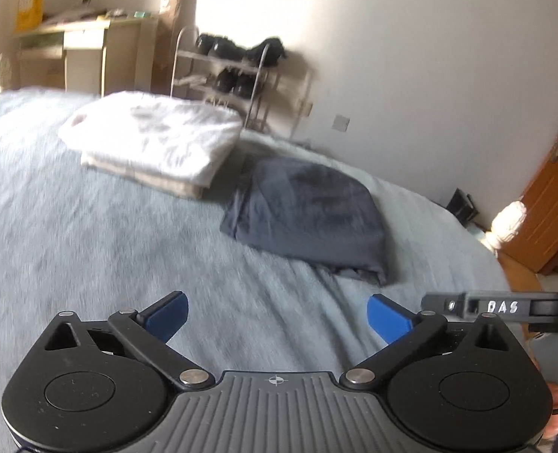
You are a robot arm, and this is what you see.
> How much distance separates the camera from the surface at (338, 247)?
The depth of the surface at (338, 247) is 1.3 ft.
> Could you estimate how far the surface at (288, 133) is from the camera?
Measured from the camera, the surface at (288, 133) is 5.2 ft away.
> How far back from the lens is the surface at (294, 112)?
The estimated depth of the surface at (294, 112) from the camera is 4.9 ft.
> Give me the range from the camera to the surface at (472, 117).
The estimated depth of the surface at (472, 117) from the camera is 4.1 ft.
